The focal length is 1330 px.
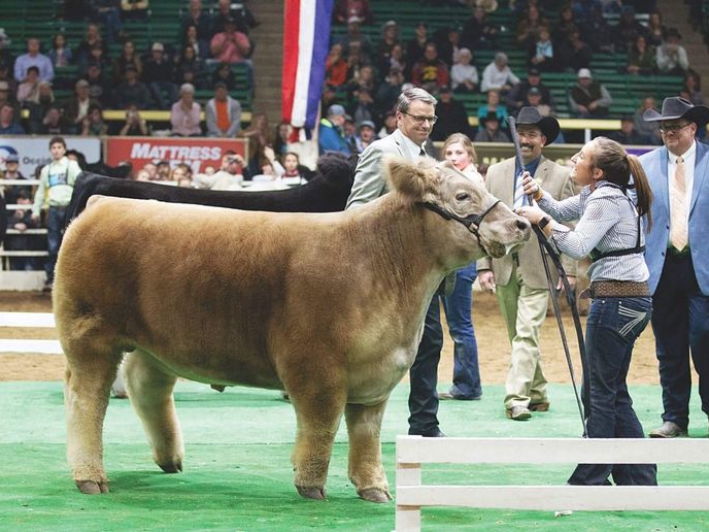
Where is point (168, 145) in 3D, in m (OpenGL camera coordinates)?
(-2.92, 1.88, -20.80)

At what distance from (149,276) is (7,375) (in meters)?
5.92

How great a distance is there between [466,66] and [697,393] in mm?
14606

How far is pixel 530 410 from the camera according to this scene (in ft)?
34.2

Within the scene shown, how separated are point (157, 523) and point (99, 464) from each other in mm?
937

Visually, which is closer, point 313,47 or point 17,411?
point 17,411

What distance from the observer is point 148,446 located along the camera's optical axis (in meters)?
8.85

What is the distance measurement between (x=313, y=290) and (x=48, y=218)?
43.0 ft

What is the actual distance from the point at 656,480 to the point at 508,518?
1.35 meters

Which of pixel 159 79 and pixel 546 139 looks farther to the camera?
pixel 159 79

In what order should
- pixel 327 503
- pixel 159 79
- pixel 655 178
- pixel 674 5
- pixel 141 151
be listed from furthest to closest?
pixel 674 5 > pixel 159 79 > pixel 141 151 > pixel 655 178 > pixel 327 503

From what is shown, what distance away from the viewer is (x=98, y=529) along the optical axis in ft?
20.3

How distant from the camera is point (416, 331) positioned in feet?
22.9

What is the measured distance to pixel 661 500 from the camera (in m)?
5.82

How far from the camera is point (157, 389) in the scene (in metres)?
7.64

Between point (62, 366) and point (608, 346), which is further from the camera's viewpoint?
point (62, 366)

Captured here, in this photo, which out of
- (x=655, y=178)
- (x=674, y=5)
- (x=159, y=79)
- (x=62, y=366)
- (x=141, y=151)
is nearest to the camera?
(x=655, y=178)

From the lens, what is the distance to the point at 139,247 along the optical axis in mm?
7195

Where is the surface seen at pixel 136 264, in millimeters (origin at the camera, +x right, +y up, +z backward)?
(-1179, 8, -7176)

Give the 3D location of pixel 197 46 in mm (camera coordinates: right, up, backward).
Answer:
(-3041, 4237, -25661)

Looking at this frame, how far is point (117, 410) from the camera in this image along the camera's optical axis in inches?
407

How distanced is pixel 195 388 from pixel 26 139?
1030 centimetres

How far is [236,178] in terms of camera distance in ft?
58.7
